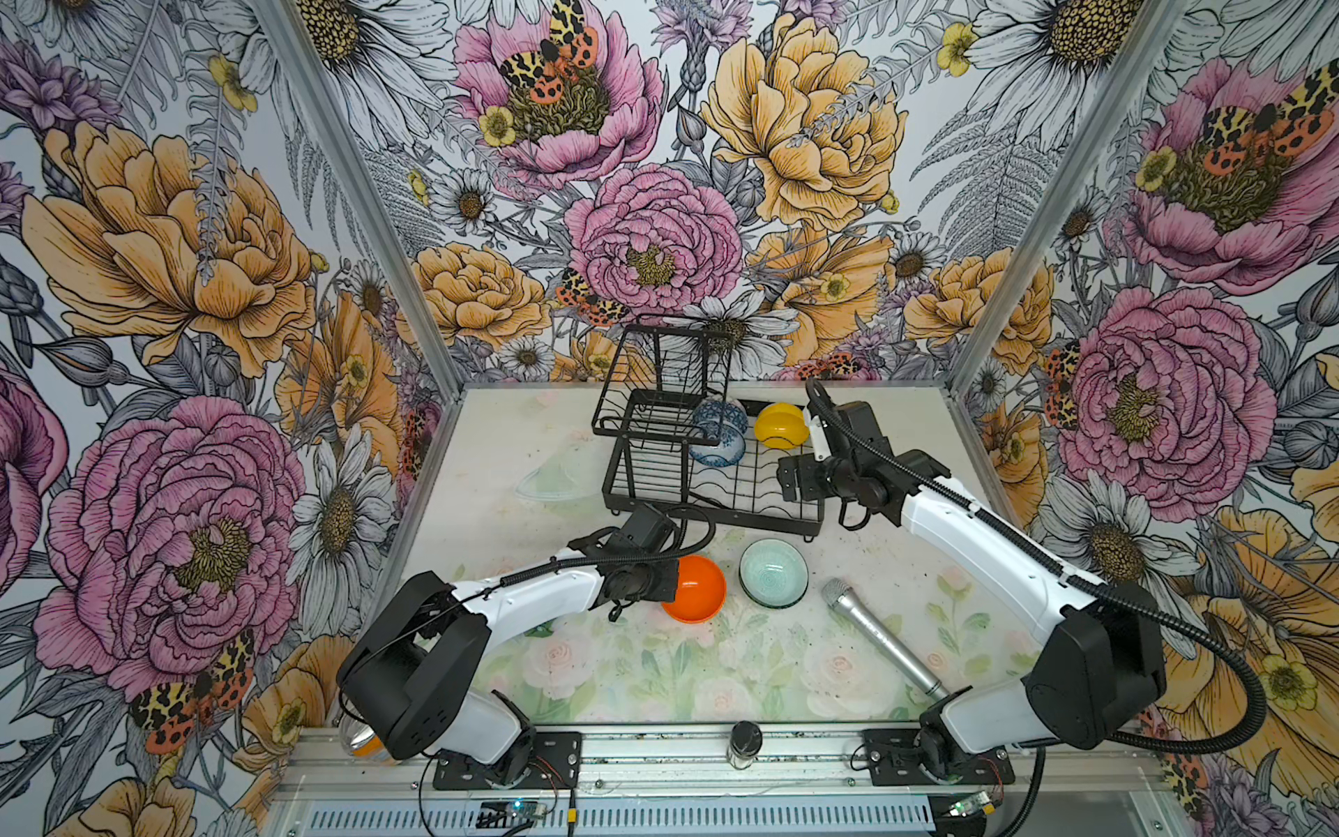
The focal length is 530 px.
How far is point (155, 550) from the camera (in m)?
0.567
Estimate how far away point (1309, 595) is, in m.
0.580
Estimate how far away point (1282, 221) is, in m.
0.600
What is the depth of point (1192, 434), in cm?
70.8
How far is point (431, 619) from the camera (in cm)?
49.9
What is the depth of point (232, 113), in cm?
66.3
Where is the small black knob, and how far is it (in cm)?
(745, 736), 68.6 cm
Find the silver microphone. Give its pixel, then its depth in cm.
(838, 591), 87.4 cm
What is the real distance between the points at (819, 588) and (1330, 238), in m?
0.746
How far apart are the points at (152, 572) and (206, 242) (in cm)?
37.8
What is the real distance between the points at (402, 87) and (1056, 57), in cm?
98.3
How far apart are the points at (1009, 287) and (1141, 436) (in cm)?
40.3
